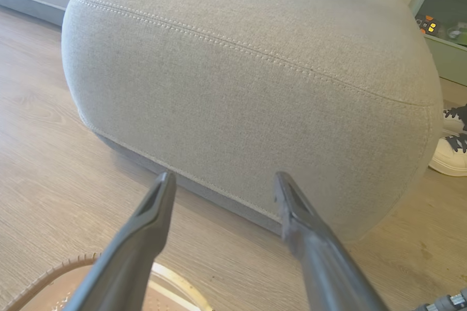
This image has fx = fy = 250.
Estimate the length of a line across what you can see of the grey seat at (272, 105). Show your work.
Physical span ≈ 53.5 cm
Edges: (77, 105), (441, 105)
Span in pixels = 441 - 77 = 364 px
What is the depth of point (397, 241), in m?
0.529
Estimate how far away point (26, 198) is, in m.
0.470
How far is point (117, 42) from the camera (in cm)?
33.8
